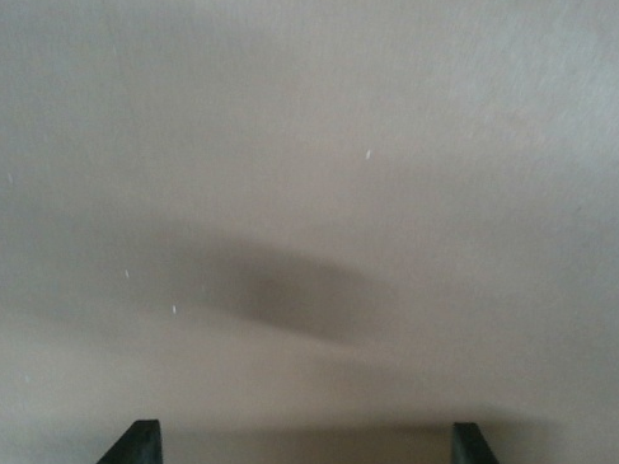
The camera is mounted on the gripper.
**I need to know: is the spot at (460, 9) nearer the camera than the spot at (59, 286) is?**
Yes.

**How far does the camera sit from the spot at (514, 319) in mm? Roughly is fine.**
216

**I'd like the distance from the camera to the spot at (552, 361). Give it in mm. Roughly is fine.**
222

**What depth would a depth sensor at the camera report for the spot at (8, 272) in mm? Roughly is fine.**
221

